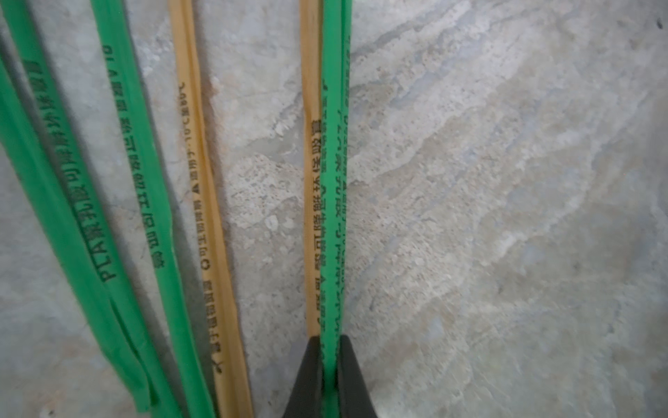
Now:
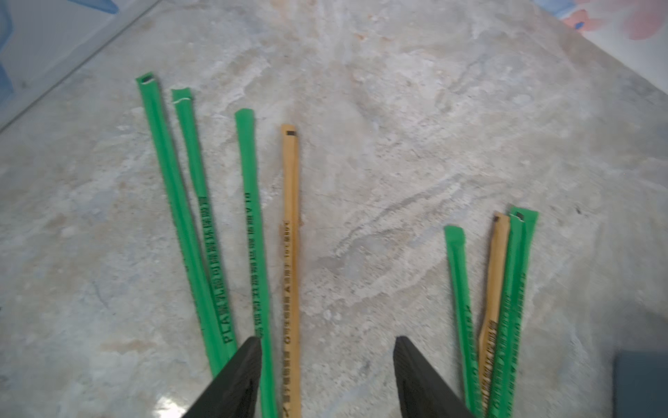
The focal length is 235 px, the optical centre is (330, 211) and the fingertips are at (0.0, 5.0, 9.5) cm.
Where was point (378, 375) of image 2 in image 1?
[360, 297]
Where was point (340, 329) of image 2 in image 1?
[295, 241]
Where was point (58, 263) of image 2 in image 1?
out of view
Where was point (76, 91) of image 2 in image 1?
out of view
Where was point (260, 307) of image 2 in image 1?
[152, 221]
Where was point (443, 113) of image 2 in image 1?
out of view
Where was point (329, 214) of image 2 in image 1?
[258, 71]
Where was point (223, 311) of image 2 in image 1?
[93, 234]
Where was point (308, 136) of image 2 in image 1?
out of view
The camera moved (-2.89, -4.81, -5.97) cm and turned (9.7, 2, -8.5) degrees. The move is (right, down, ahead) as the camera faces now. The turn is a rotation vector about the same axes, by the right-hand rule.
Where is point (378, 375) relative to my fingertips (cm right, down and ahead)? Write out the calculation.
Same point in image 1: (360, 297)
Lens distortion: small
Without the rotation = (360, 297) rotated by (-9.7, -2, 8.5) degrees = (337, 348)
Parallax in x = 337 - 378 = -41 px
Pixels from centre = 337 - 330 = 7 px
Depth = (focal length · move right - pixels from centre · move ahead) / parallax = (235 · (-2.89) - 7 · (-5.97)) / (-41) = (-679.15 - (-41.79)) / (-41) = -637.36 / (-41) = 15.5 cm
Right of the camera ≈ 3.2 cm
Down from the camera ≈ 10.1 cm
Offset = (right, down, depth) - fingertips = (3.2, 10.1, 15.5) - (0.0, 5.0, 9.5) = (3.2, 5.1, 6.0) cm
If I closed now, would that point be between the fingertips? no
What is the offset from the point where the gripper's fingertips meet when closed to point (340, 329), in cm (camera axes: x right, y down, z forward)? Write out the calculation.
Same point in image 1: (295, 241)
Lens distortion: small
Without the rotation = (295, 241) rotated by (-9.7, -2, 8.5) degrees = (278, 276)
Parallax in x = 278 - 340 = -62 px
Pixels from centre = 278 - 330 = -52 px
Depth = (focal length · move right - pixels from centre · move ahead) / parallax = (235 · (-2.89) - (-52) · (-5.97)) / (-62) = (-679.15 - 310.44) / (-62) = -989.59 / (-62) = 16.0 cm
Right of the camera ≈ 0.7 cm
Down from the camera ≈ 7.5 cm
Offset = (right, down, depth) - fingertips = (0.7, 7.5, 16.0) - (0.0, 5.0, 9.5) = (0.7, 2.5, 6.5) cm
If I closed now, would that point be between the fingertips? no
